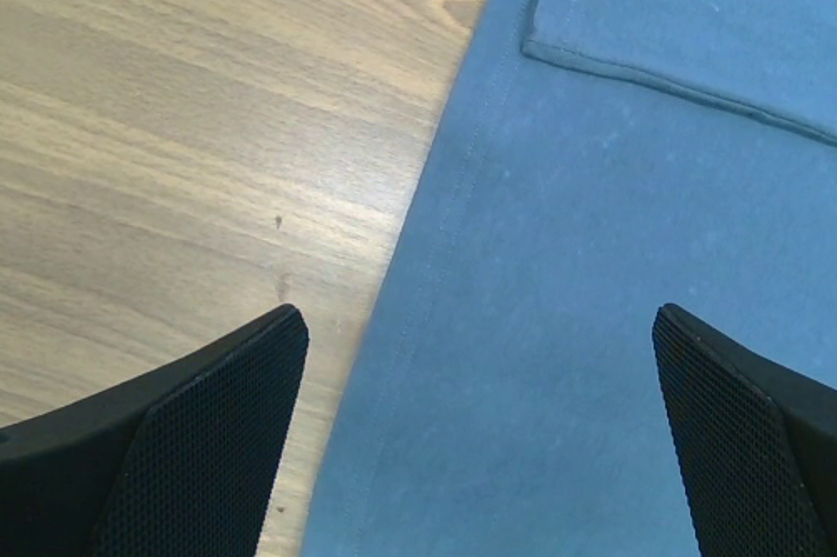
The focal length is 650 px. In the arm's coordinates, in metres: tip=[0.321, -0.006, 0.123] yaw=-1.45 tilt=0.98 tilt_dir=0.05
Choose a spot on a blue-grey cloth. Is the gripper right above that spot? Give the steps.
Blue-grey cloth: at (741, 99)
Going straight down, the gripper lands at: (456, 307)
Gap right in the image ≈ 0.123 m
Gap up in the image ≈ 0.089 m
Image right, in the arm's axes = (cos(yaw), sin(yaw)) = (cos(-1.45), sin(-1.45)) = (0.121, -0.993)
Image up, in the arm's axes = (-sin(yaw), cos(yaw)) = (0.993, 0.121)
Move = gap right × image right + gap up × image up = 0.123 × (0.121, -0.993) + 0.089 × (0.993, 0.121) = (0.103, -0.111) m
Goal = tip + move = (0.321, -0.006) + (0.103, -0.111) = (0.424, -0.117) m
Length of the move = √(0.103² + (-0.111)²) = 0.151 m
Lined up (within 0.02 m)? 0.151 ≥ 0.02, so no
